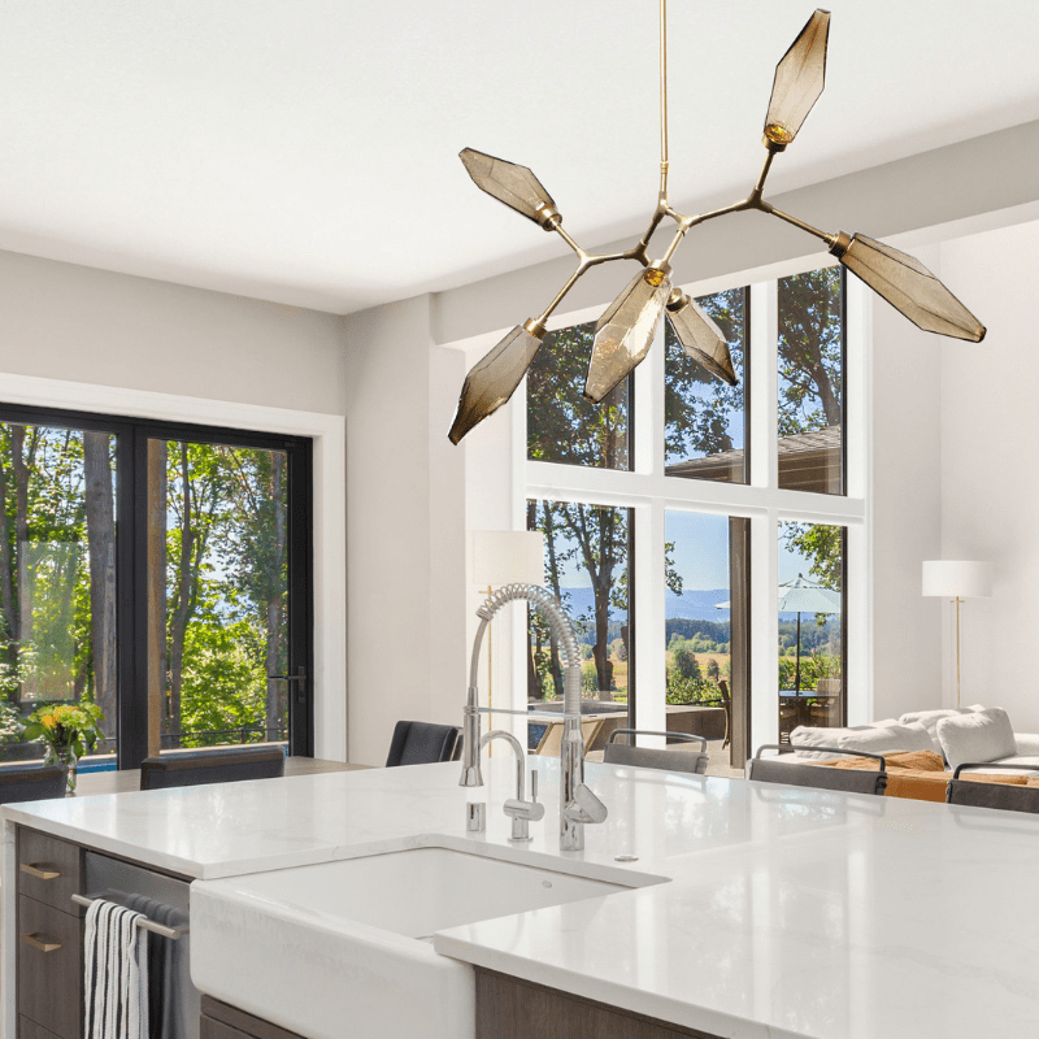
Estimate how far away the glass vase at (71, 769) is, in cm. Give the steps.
Edges: (71, 744), (70, 791)
True size ≈ 18.9 cm
Apparent size = sqrt((71 - 70)^2 + (791 - 744)^2) = 47 px
Focal length ≈ 1160 px
Distance from the camera = focal length * true size / apparent size = 1160 * 18.9 / 47 = 466.5 cm
